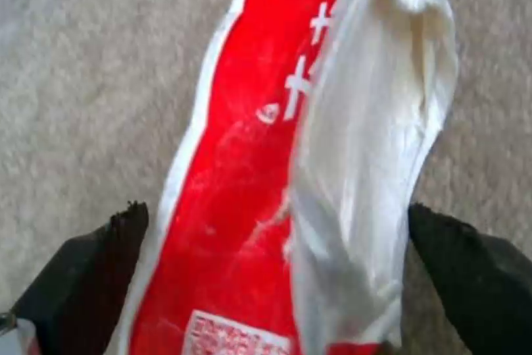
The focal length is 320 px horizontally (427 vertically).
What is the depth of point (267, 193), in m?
0.099
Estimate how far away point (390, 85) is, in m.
0.109
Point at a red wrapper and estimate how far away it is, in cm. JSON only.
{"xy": [233, 242], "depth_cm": 10.1}
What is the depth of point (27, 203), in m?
0.149
